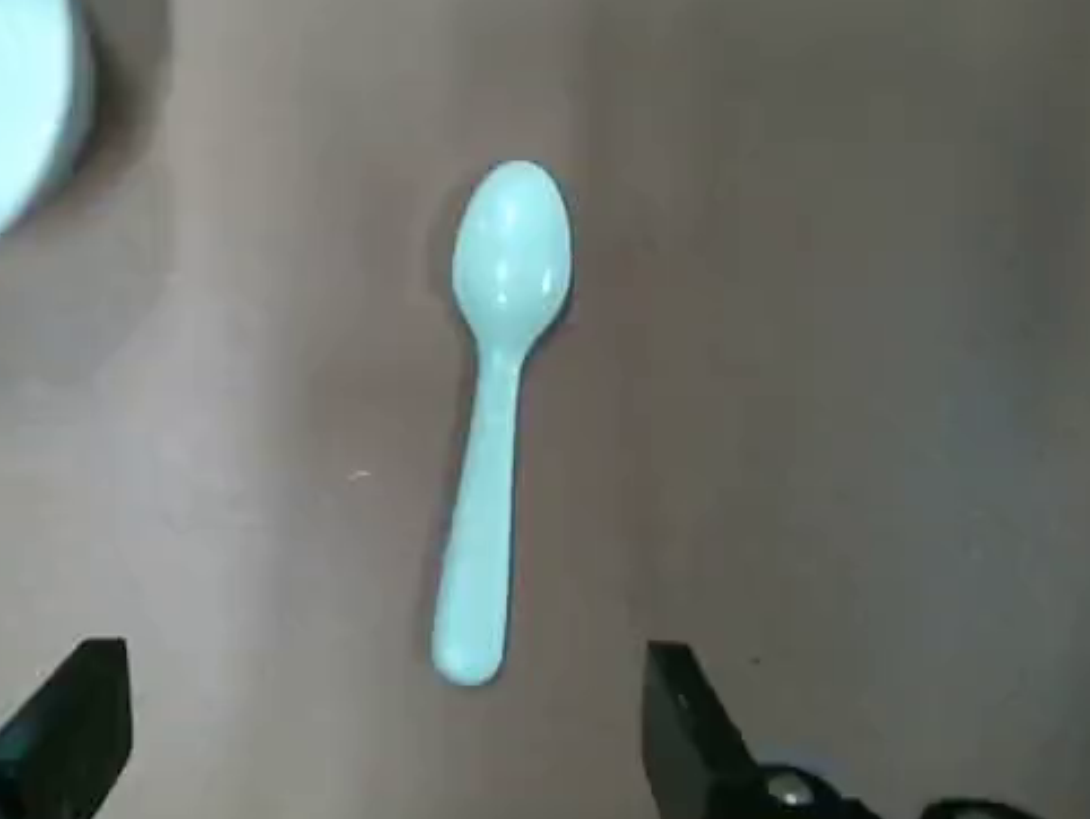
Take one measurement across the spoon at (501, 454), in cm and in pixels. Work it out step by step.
Real size: about 16.4 cm
Endpoints: (489, 679), (517, 161)
Size in the image = sqrt((517 - 489)^2 + (679 - 161)^2) = 519 px
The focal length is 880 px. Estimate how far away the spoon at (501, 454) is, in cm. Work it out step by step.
Distance from the camera = focal length * real size / size in the image = 880 * 16.4 / 519 = 27.8 cm
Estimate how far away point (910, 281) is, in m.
0.271
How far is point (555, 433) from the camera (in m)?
0.280
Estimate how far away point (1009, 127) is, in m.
0.263
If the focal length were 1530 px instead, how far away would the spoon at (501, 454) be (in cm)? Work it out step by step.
Distance from the camera = focal length * real size / size in the image = 1530 * 16.4 / 519 = 48.3 cm
